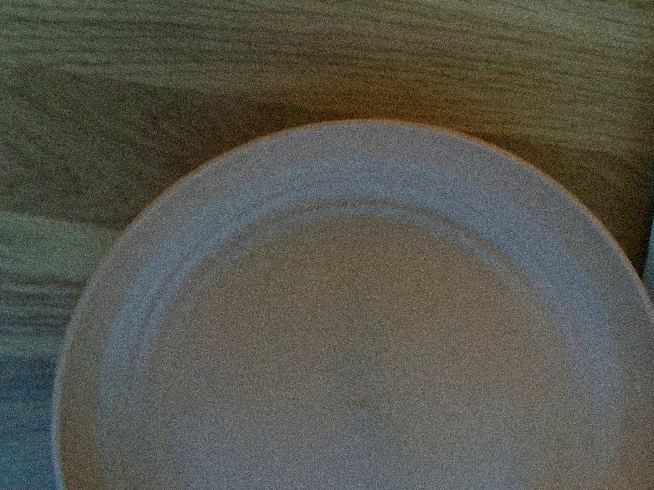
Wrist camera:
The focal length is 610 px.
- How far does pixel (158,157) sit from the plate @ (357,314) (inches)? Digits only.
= 3.5
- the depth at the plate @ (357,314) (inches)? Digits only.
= 8.4
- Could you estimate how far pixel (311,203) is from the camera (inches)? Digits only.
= 8.2
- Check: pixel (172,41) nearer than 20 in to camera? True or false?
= True
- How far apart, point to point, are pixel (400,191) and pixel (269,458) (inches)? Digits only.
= 4.1
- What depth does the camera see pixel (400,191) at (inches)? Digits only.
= 8.2
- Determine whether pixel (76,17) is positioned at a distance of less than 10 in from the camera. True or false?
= True
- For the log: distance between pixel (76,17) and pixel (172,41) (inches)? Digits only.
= 1.3
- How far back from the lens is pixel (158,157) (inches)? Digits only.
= 8.5
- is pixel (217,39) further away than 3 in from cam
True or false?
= True
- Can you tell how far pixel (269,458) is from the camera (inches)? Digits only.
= 8.5
